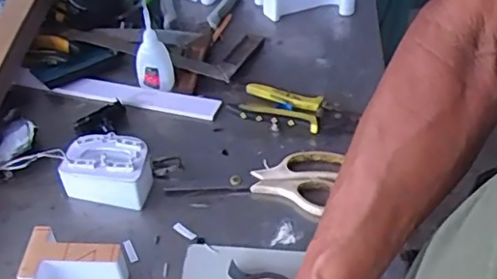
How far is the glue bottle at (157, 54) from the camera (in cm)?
69.9
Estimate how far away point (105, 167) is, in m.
0.58
